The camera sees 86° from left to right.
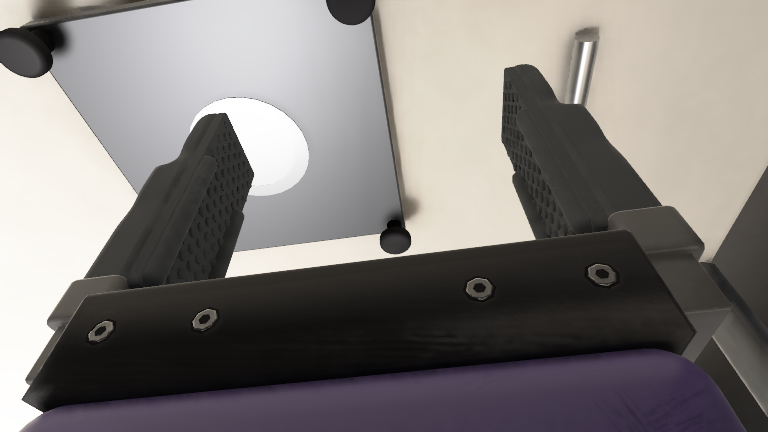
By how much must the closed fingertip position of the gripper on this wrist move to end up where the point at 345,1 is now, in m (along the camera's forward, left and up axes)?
(0.080, 0.016, 0.086)

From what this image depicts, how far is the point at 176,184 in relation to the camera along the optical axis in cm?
11.5

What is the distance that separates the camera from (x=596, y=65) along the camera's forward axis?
30.1cm

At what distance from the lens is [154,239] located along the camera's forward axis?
0.099 meters

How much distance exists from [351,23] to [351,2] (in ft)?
0.037

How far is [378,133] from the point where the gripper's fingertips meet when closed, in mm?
170

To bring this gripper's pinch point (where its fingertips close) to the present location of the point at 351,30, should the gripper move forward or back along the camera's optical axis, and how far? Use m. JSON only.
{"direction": "forward", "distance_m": 0.116}

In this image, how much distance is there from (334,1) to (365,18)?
0.063 ft

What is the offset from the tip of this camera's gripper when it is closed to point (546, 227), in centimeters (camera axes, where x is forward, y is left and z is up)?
(-4.0, -4.9, -3.6)

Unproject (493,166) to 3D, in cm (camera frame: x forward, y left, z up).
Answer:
(36.0, -9.5, 4.3)

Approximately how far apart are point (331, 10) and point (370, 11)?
0.072 ft

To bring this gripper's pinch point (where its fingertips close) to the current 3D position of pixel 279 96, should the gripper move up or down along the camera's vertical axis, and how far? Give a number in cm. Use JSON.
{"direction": "up", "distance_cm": 5.2}

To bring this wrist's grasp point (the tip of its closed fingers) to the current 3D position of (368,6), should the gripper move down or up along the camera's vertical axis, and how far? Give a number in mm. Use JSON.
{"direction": "up", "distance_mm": 85}

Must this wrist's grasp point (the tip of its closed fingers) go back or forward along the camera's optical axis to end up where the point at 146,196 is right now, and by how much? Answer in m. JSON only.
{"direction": "back", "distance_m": 0.038}

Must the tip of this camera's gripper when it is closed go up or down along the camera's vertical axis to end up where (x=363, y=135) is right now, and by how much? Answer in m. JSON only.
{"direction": "up", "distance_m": 0.029}

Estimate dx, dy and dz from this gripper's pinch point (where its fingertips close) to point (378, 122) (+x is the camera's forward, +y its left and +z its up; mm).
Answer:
(161, -2, 37)

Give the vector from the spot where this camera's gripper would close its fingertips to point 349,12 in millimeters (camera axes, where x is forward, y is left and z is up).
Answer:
(84, 14, 82)

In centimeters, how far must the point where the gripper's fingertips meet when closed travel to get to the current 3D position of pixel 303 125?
17.3

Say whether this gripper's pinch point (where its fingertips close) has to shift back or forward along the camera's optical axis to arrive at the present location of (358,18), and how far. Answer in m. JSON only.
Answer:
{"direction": "forward", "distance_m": 0.087}

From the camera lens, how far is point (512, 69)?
134mm
